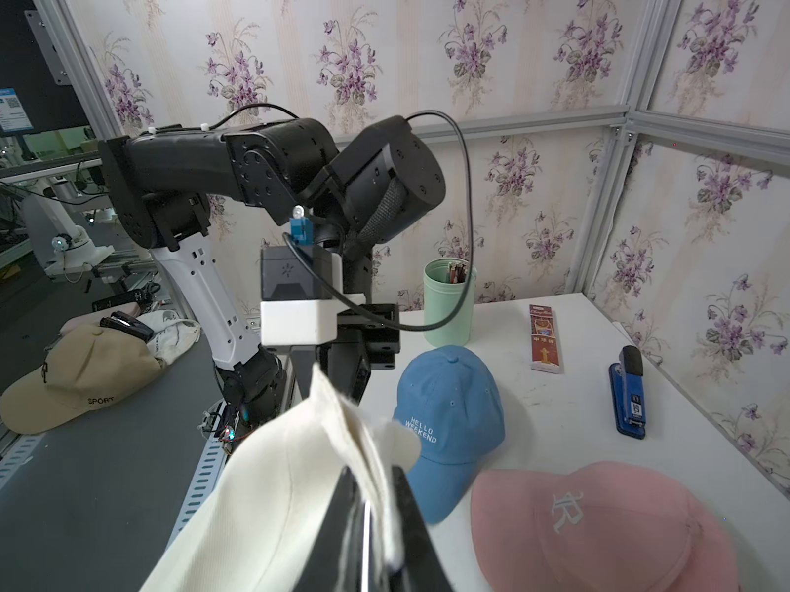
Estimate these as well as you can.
hey, quick one: if someone slid the white cap seen at (242, 545) over to the pink cap seen at (608, 527), would it be getting closer to the camera or farther from it?
1: closer
2: farther
2
what side of the pink cap seen at (608, 527) is the gripper on, horizontally speaking, in this image?
1: right
2: left
2
Gripper fixed: must the white cap seen at (242, 545) move left to align with it?
1: Yes
2: No
2
